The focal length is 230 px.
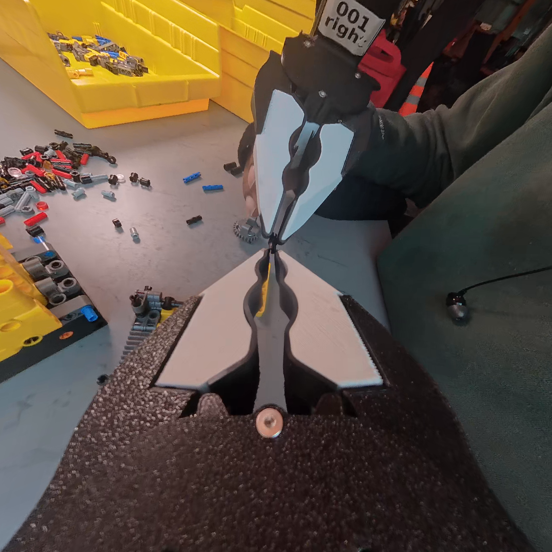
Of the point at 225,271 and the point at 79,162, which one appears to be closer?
the point at 225,271

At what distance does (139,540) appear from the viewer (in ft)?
0.12

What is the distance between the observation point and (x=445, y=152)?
0.30 metres

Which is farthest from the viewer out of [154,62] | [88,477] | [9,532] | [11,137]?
[154,62]

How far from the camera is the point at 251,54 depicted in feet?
1.08

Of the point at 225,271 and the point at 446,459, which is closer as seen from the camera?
the point at 446,459

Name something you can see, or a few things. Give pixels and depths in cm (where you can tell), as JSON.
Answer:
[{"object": "yellow beam", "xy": [265, 294]}, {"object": "yellow bins", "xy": [143, 80], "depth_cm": 27.2}, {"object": "grey table", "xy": [167, 257], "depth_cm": 20.5}]

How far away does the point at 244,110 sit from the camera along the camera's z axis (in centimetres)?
38.8

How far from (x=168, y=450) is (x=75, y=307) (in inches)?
4.95

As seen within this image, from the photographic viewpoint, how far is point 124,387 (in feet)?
0.20

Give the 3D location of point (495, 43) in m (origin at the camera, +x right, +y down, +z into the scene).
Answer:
(2.724, -2.877, 2.870)

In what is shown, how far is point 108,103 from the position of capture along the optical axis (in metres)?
0.26

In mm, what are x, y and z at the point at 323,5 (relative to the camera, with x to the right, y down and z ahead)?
(31, -180, 154)

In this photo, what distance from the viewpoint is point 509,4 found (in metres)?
3.57

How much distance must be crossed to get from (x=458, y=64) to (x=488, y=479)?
420.4 centimetres

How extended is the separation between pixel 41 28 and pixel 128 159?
11.0cm

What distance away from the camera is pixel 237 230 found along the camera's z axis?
228 millimetres

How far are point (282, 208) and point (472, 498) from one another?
0.27 metres
